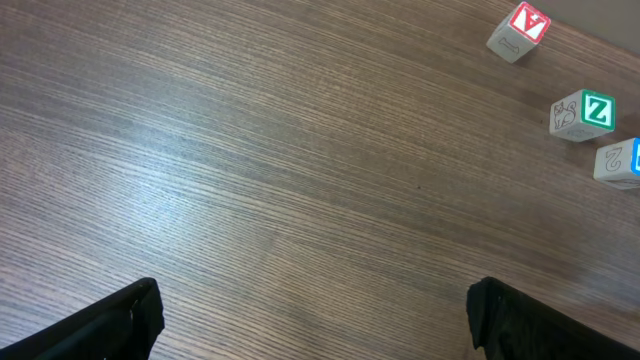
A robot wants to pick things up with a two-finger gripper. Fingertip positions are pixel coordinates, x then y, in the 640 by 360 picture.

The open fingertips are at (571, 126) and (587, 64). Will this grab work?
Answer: No

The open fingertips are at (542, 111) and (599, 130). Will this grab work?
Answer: Yes

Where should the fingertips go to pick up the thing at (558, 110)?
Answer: [[553, 150], [565, 84]]

